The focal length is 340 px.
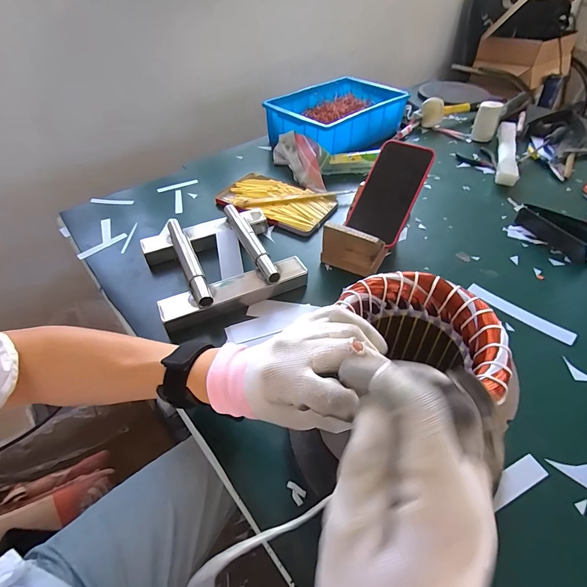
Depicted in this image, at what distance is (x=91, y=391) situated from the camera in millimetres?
300

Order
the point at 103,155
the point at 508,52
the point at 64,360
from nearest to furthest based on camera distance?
1. the point at 64,360
2. the point at 103,155
3. the point at 508,52

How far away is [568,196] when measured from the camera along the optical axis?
2.118 feet

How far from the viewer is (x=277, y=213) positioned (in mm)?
586

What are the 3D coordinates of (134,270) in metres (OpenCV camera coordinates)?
(-0.238, -0.035, 0.508)

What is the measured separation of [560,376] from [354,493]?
0.374 metres

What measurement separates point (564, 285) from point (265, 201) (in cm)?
46.8

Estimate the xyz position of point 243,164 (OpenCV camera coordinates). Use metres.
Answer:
(-0.109, -0.281, 0.748)

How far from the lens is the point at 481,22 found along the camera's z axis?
1.504 m

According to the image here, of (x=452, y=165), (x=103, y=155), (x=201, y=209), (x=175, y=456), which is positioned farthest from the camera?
(x=103, y=155)

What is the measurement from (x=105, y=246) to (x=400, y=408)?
21.24 inches

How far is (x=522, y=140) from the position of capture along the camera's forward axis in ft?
2.600

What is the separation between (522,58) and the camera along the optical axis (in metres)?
1.398

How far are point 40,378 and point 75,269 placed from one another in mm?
1055

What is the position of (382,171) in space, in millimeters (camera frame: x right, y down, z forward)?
(135, -186, 529)

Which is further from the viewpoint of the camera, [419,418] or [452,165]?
[452,165]

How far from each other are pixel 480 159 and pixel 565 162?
157 millimetres

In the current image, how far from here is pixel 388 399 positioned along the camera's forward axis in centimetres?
14.7

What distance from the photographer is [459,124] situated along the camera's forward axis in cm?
89.8

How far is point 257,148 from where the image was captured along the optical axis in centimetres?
77.9

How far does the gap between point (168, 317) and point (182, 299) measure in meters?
0.030

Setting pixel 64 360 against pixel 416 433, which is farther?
pixel 64 360

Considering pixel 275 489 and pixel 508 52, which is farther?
pixel 508 52
